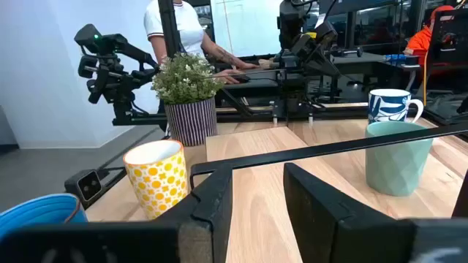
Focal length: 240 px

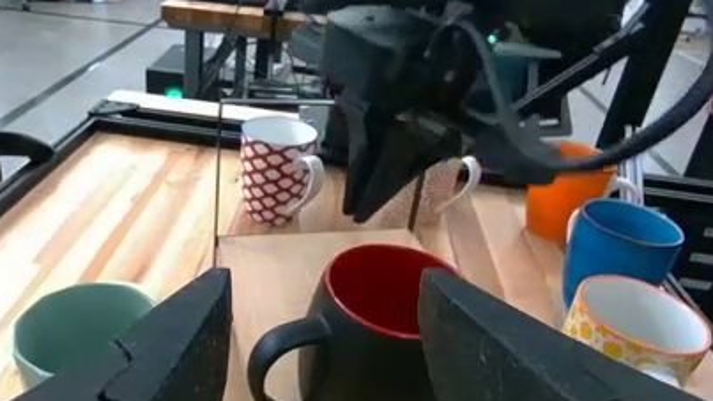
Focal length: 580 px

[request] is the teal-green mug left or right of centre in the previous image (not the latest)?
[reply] right
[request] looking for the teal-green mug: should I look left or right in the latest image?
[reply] left
